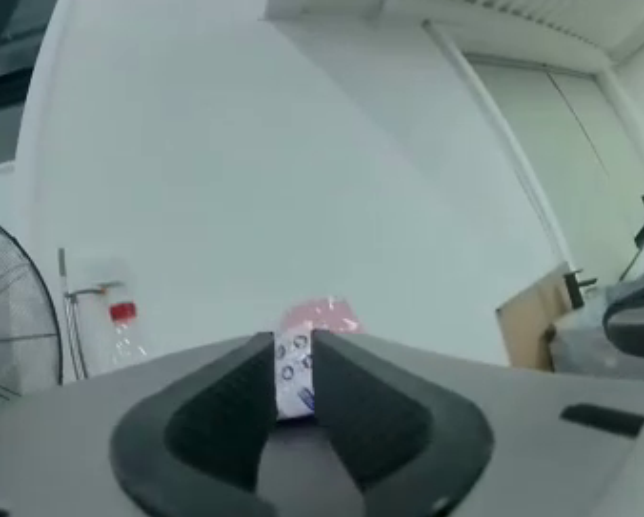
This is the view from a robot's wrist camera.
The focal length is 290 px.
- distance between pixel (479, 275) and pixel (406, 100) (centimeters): 89.9
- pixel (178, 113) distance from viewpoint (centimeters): 92.4
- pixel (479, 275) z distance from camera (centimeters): 118.2
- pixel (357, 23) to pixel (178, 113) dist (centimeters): 121.5
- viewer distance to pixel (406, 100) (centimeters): 128.8
